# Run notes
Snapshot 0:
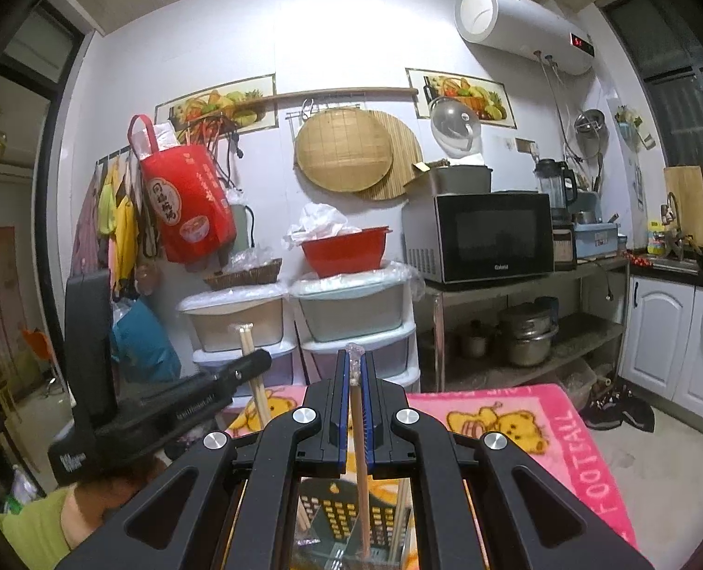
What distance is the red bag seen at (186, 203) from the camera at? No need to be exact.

30 inches

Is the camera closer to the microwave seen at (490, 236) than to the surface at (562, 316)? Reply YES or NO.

YES

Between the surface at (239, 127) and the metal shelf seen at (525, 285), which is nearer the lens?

The metal shelf seen at (525, 285)

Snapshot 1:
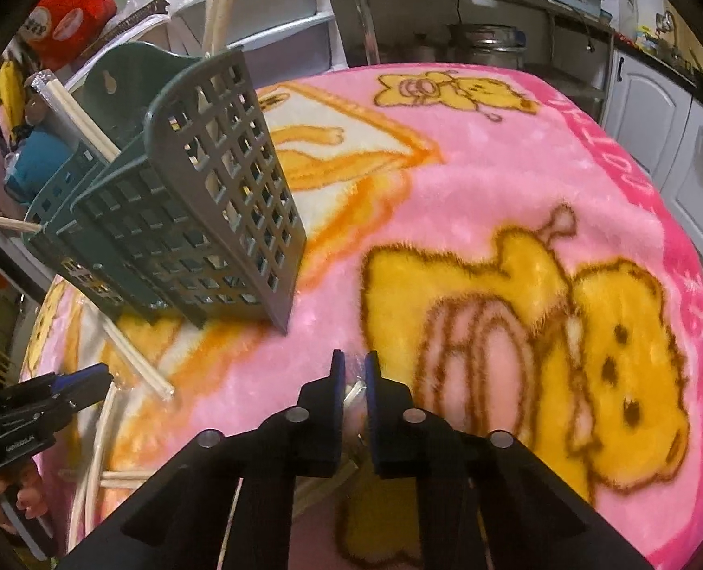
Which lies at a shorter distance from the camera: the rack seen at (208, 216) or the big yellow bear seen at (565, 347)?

The rack

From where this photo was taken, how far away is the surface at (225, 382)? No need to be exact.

5 inches

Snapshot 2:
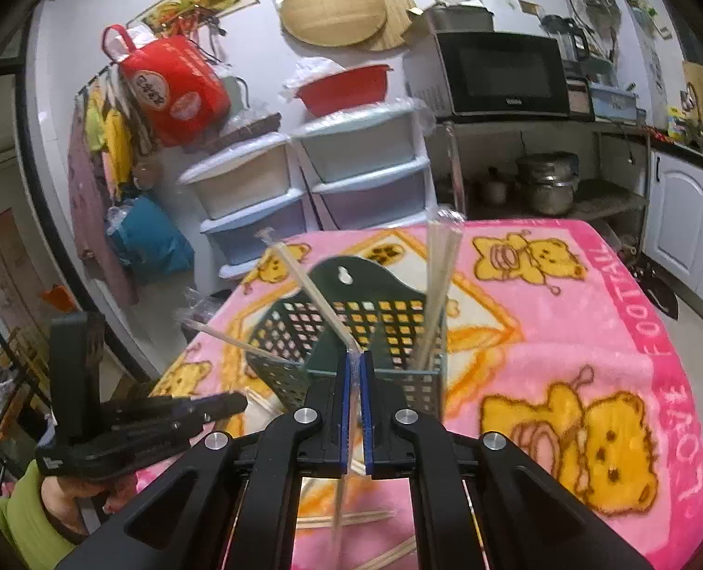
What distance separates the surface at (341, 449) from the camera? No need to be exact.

3 inches

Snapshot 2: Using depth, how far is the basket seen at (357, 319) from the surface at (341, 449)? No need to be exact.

8 inches

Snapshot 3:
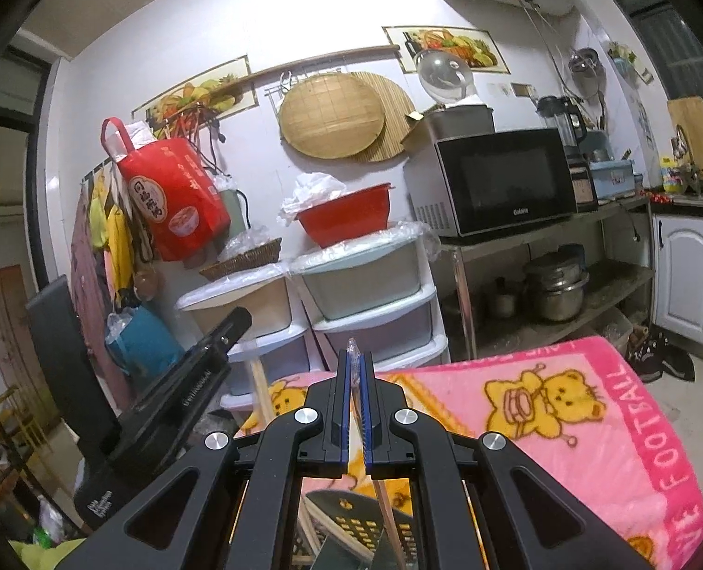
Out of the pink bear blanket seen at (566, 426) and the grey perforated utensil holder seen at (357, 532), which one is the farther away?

The pink bear blanket

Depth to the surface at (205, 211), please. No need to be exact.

31 inches

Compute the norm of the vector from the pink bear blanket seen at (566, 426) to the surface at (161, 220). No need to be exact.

43 inches

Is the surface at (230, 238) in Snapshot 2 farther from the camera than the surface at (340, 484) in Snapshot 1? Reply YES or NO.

YES

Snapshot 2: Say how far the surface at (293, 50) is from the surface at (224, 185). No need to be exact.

23 inches

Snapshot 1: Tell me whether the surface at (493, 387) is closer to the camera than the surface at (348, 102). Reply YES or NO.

YES

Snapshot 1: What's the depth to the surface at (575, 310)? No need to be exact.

4 inches

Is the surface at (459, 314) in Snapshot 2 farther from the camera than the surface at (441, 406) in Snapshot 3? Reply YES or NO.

NO

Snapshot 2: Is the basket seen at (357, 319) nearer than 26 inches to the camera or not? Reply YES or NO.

YES

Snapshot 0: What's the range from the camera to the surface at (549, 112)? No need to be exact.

45 inches

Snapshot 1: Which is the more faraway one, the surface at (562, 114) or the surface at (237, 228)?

The surface at (562, 114)

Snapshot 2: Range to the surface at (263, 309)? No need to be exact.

20 inches

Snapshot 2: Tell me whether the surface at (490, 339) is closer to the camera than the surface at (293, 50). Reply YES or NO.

YES

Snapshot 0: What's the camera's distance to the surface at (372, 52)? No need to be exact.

39 inches

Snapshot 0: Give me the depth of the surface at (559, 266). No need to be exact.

34 inches

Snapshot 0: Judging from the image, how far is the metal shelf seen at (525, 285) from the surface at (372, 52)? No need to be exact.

47 inches

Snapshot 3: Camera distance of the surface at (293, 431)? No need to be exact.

3 inches

